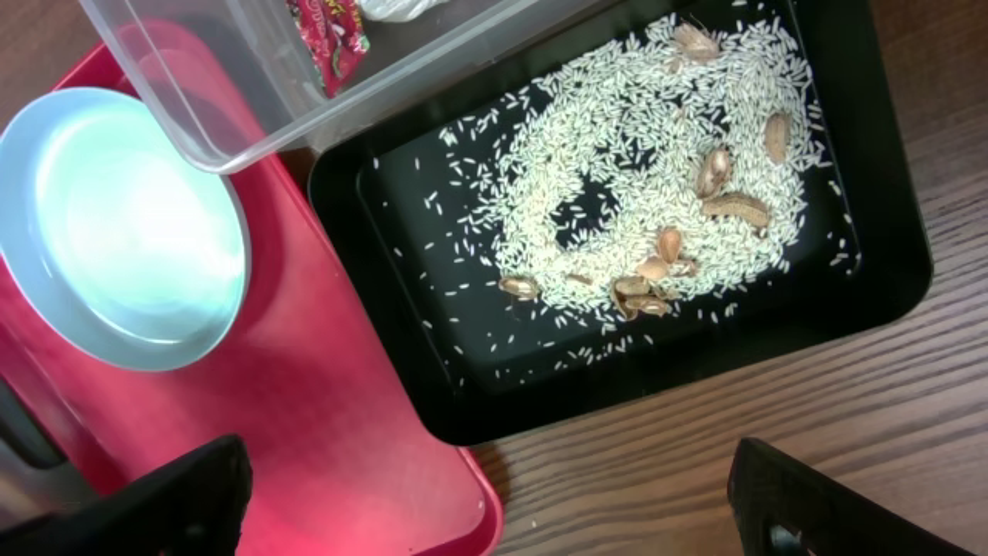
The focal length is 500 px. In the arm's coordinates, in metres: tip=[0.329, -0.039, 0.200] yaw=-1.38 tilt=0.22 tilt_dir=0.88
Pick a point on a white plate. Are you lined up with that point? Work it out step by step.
White plate: pixel (125, 244)
Spot straight below the gripper: (541, 247)
Gap right in the image ≈ -0.283 m
Gap up in the image ≈ -0.009 m
Image right, in the arm's axes = (cos(yaw), sin(yaw)) = (cos(-1.38), sin(-1.38)) = (0.190, -0.982)
Image up, in the arm's axes = (-sin(yaw), cos(yaw)) = (0.982, 0.190)
Move = gap right * image right + gap up * image up = -0.283 * (0.190, -0.982) + (-0.009) * (0.982, 0.190) = (-0.063, 0.276) m
Target = tip + move = (0.329, -0.039) + (-0.063, 0.276) = (0.266, 0.237) m
Distance to move = sqrt((-0.063)^2 + 0.276^2) = 0.283 m
Lined up (within 0.02 m)? 0.283 >= 0.02, so no
